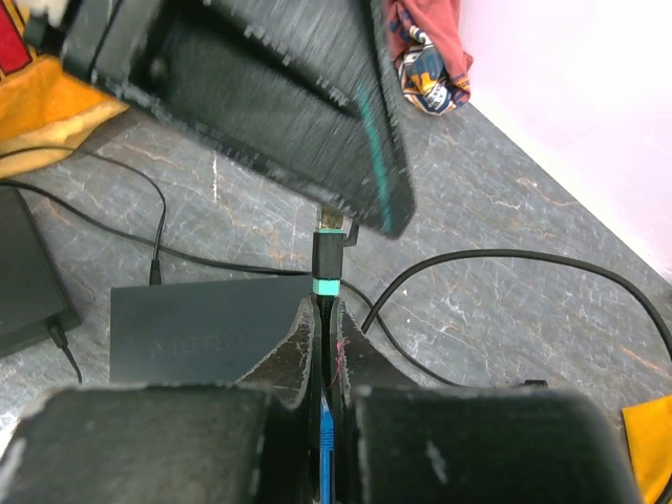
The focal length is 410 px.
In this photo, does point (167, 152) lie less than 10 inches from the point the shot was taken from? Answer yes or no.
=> No
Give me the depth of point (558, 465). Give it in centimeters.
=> 3.0 centimeters
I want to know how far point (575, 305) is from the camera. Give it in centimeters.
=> 47.4 centimeters
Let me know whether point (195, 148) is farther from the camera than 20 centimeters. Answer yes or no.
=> Yes
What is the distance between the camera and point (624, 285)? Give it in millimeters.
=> 514 millimeters
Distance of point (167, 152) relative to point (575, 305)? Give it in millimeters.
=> 474 millimeters
